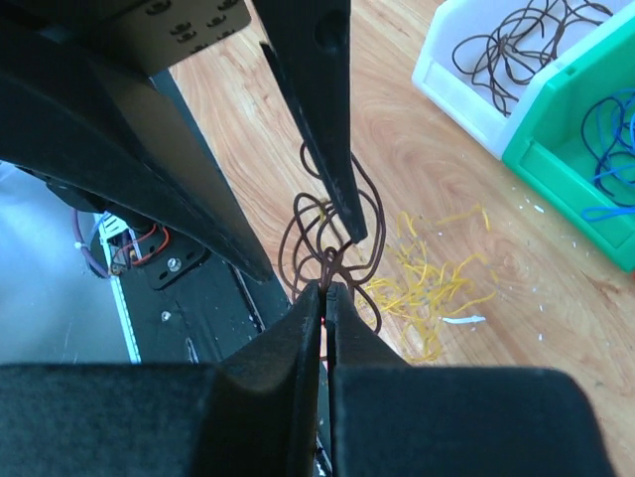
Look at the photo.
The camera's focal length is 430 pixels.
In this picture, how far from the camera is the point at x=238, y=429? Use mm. 42 millimetres.
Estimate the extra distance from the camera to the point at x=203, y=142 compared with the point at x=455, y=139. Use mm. 139 millimetres.
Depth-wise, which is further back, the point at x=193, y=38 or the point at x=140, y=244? The point at x=140, y=244.
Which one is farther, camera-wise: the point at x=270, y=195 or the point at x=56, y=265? The point at x=56, y=265.
